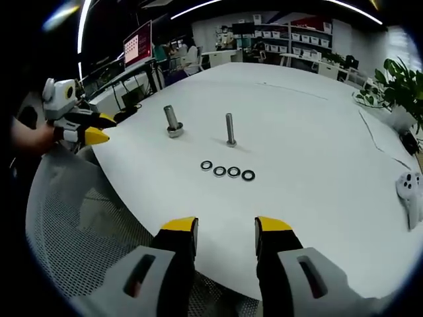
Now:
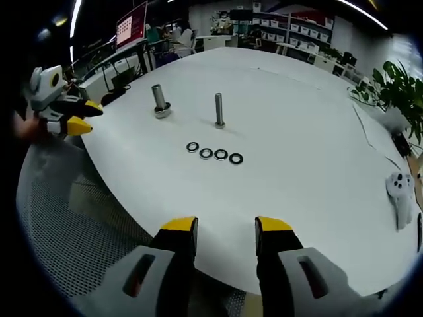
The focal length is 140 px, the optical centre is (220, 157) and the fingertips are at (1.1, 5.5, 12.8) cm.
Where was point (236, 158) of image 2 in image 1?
[249, 175]
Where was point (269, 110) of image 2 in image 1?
[278, 125]
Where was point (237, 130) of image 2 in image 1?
[249, 148]
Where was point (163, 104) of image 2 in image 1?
[176, 124]
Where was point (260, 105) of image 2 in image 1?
[269, 121]
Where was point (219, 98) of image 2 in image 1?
[230, 117]
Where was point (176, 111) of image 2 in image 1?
[188, 130]
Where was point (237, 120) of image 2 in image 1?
[248, 138]
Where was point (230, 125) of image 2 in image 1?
[241, 143]
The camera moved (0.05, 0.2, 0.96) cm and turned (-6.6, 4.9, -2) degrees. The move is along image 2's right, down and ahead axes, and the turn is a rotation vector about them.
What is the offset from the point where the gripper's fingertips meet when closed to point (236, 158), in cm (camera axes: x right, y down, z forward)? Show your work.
Match in image 1: (249, 175)
Lens distortion: small
Without the rotation = (249, 175) rotated by (6.6, -4.9, 2) degrees = (236, 159)
Shift in y = 159 - 158 = 1 px, too small to triangulate
Depth ≈ 19.1 cm
Right of the camera = (x - centre x) · depth / focal length = (236 - 220) · 19.1 / 140 = 2.2 cm
Down from the camera = (y - centre y) · depth / focal length = (158 - 157) · 19.1 / 140 = 0.1 cm
Offset = (right, down, depth) - fingertips = (2.2, 0.1, 19.1) - (1.1, 5.5, 12.8) = (1.1, -5.4, 6.3) cm
If I closed now, would that point be between the fingertips? no
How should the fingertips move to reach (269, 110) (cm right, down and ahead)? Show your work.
Match in image 1: (278, 125)
Lens distortion: small
Without the rotation = (278, 125) rotated by (6.6, -4.9, 2) degrees = (267, 111)
Shift in x = 267 - 269 = -2 px, too small to triangulate
Depth ≈ 26.2 cm
Right of the camera ≈ 10.2 cm
Down from the camera ≈ -9.6 cm
Offset = (right, down, depth) - fingertips = (10.2, -9.6, 26.2) - (1.1, 5.5, 12.8) = (9.1, -15.1, 13.4) cm
If I closed now, would that point be between the fingertips? no
